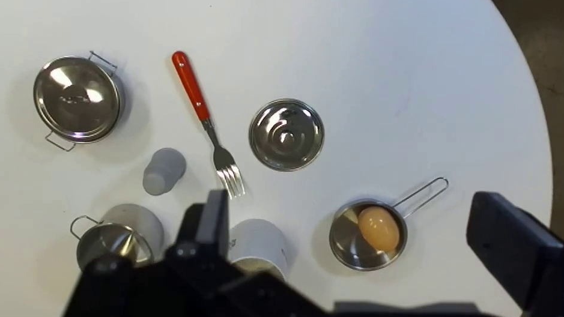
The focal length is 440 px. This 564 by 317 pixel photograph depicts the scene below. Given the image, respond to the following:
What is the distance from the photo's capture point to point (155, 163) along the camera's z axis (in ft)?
1.656

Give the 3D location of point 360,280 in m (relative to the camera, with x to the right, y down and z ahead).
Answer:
(0.106, 0.167, 0.606)

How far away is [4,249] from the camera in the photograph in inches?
23.59

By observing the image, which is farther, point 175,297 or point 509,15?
point 509,15

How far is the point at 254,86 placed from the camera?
527 millimetres

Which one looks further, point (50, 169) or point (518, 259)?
point (50, 169)

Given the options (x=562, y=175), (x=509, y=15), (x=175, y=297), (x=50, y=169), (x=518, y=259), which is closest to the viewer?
(x=175, y=297)

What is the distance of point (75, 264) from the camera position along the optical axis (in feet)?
1.984

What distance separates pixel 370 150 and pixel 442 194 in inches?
4.30

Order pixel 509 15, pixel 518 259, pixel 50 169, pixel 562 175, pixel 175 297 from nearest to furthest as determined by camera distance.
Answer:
pixel 175 297
pixel 518 259
pixel 50 169
pixel 509 15
pixel 562 175

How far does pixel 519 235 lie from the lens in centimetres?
13.4

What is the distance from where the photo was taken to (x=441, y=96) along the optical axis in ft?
1.738

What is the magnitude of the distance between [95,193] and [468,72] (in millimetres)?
488

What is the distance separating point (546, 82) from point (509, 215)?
4.299 ft

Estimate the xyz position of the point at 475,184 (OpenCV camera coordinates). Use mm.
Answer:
(242, 33, 562)

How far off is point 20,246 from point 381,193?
495 mm

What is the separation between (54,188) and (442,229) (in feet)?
1.677

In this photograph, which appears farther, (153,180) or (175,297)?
(153,180)

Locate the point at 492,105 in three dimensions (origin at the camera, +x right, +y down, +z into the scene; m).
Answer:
(0.249, -0.063, 0.532)

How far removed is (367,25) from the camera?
1.661 ft

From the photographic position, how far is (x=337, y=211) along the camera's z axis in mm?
575

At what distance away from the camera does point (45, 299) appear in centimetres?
62.3

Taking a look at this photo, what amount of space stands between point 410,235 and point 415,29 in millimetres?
260
